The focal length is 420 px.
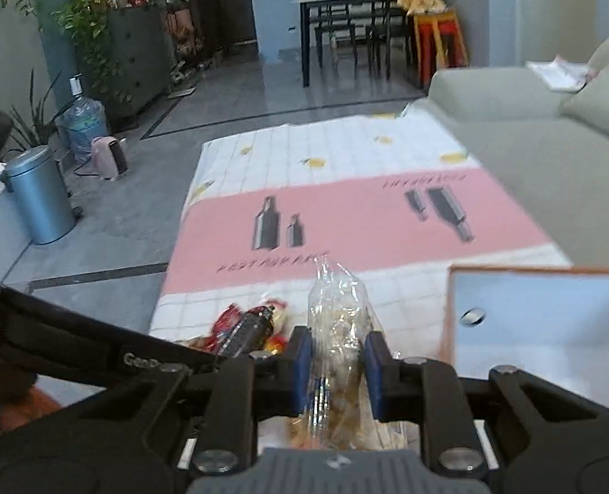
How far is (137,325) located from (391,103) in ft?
7.463

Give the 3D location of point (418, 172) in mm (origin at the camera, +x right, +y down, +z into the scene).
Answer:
(227, -150, 812)

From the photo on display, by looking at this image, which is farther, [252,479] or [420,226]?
[420,226]

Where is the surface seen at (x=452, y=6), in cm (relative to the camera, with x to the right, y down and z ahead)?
(108.7, -182.9, 265.7)

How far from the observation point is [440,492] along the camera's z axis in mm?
48

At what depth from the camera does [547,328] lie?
39.6 cm

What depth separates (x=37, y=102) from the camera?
2024mm

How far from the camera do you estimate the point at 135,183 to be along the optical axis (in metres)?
2.058

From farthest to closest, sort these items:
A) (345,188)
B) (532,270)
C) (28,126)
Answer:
(28,126)
(345,188)
(532,270)

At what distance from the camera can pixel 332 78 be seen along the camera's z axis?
357.7 centimetres

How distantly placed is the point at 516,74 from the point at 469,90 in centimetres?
21.8

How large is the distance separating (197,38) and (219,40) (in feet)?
1.330

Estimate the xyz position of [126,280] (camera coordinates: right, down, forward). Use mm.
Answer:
(-613, 116, 1352)

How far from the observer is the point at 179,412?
8.1 centimetres

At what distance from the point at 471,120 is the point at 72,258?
1.555 metres

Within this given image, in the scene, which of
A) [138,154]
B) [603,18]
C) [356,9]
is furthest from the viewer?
[356,9]

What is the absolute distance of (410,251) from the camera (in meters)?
0.603

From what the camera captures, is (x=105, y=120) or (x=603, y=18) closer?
(x=603, y=18)

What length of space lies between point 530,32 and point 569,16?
347 millimetres

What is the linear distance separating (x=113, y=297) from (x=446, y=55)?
2.691 metres

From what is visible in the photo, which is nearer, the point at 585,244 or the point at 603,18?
the point at 585,244

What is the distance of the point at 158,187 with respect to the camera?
196.0 cm

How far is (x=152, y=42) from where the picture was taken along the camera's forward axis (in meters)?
3.348
